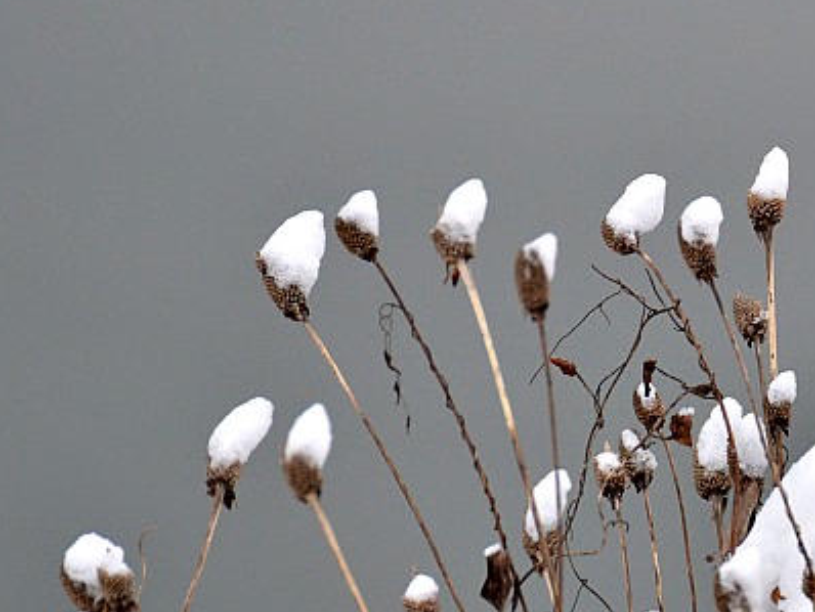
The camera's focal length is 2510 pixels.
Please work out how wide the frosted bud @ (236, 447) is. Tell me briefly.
Around 1.4 cm across.
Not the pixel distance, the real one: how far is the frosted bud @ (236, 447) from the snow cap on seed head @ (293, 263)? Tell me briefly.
Somewhere around 6.0 cm.
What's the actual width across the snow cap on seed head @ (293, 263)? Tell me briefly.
Maybe 1.9 cm.
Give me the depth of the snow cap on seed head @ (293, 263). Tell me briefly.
74.8 cm, roughly.
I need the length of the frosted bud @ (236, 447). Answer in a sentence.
My estimate is 3.2 cm.
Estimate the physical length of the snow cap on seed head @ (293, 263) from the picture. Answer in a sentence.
It comes to about 3.1 cm.
